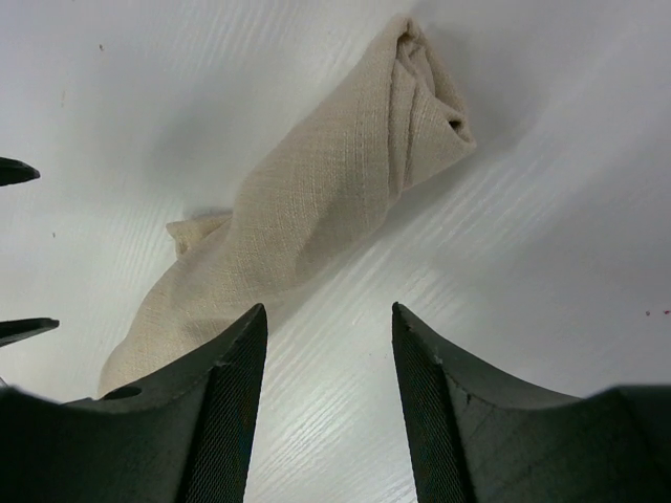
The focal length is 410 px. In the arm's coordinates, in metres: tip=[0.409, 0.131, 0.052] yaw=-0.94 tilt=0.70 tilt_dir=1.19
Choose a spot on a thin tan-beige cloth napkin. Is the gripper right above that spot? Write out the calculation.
Thin tan-beige cloth napkin: at (392, 126)
Where the gripper would land: (368, 272)
Gap right in the image: about 0.019 m
Gap up in the image: about 0.064 m
Image right, in the arm's axes = (cos(yaw), sin(yaw)) = (cos(-0.94), sin(-0.94)) = (0.590, -0.808)
Image up, in the arm's axes = (-sin(yaw), cos(yaw)) = (0.808, 0.590)
Move = gap right * image right + gap up * image up = 0.019 * (0.590, -0.808) + 0.064 * (0.808, 0.590) = (0.063, 0.022) m
Target = tip + move = (0.409, 0.131) + (0.063, 0.022) = (0.472, 0.153) m
Length of the move = sqrt(0.063^2 + 0.022^2) = 0.067 m
Lined up (within 0.02 m)? 0.067 >= 0.02, so no
